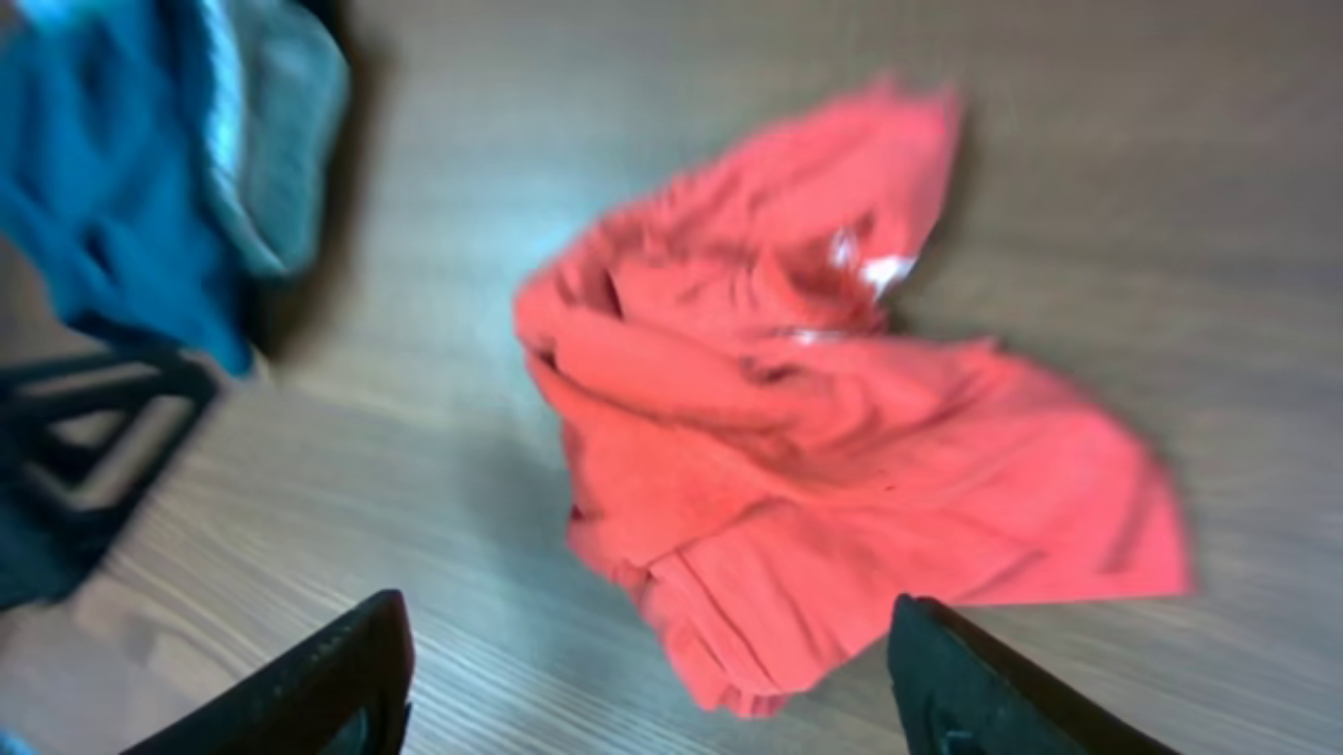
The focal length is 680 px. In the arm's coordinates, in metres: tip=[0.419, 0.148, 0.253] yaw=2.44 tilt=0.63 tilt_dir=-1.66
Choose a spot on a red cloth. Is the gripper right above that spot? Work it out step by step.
Red cloth: pixel (827, 464)
Spot straight below the gripper: (861, 490)
Offset right in the picture ≈ -0.015 m
Offset up in the picture ≈ 0.011 m
Picture right, in the arm's axes = (cos(yaw), sin(yaw)) = (cos(2.44), sin(2.44)) = (-0.764, 0.645)
Picture up, in the arm's axes = (-sin(yaw), cos(yaw)) = (-0.645, -0.764)
Move = offset right × picture right + offset up × picture up = -0.015 × (-0.764, 0.645) + 0.011 × (-0.645, -0.764) = (0.004, -0.018) m
New position = tip + move = (0.419, 0.148) + (0.004, -0.018) = (0.423, 0.130) m
Length of the move = √(0.004² + (-0.018)²) = 0.018 m
Lined up (within 0.02 m)? 0.018 < 0.02, so yes
